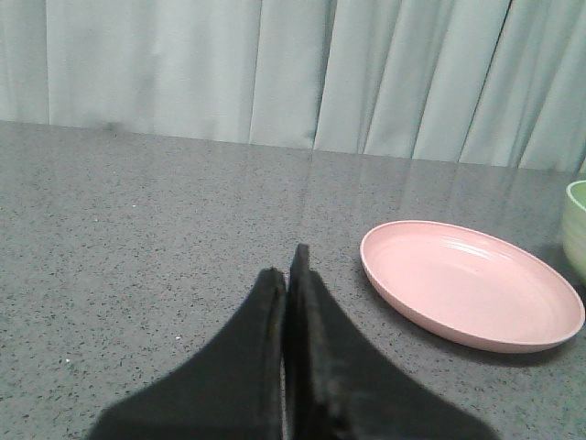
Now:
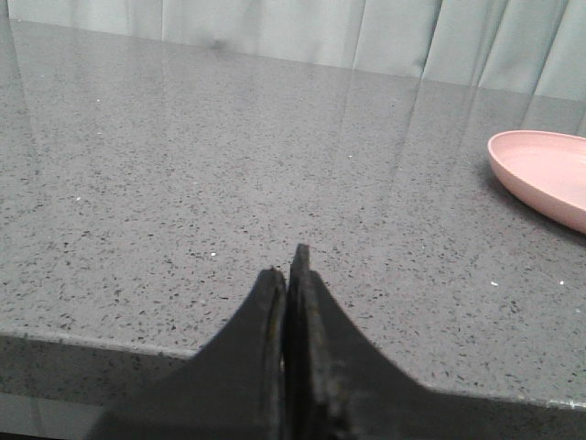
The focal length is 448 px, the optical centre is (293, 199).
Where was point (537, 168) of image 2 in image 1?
[406, 257]
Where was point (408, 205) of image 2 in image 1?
hidden
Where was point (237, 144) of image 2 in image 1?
[126, 266]
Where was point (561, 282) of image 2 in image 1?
hidden
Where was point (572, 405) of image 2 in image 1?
out of view
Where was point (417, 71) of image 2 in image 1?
[308, 142]
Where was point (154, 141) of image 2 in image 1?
[35, 276]
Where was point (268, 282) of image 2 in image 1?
on the gripper
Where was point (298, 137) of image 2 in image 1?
[189, 245]
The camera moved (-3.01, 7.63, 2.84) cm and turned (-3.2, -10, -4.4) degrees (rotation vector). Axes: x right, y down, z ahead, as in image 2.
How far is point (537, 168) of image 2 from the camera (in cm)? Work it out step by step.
In image 1: (406, 257)
Lens distortion: small
With the camera's turn undone = (406, 257) rotated by (3.2, 10, 4.4) degrees = (489, 247)
Parallax in y = 247 - 168 = 79 px
Pixels from centre = 247 - 199 = 48 px
Depth = (focal length × move down - pixels from centre × move ahead) / parallax = (448 × 7.63 - 48 × 2.84) / 79 = (3418.24 - 136.32) / 79 = 3281.92 / 79 = 41.5 cm
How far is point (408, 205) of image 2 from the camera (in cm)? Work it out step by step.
In image 1: hidden, so can't triangulate
Depth ≈ 33.1 cm
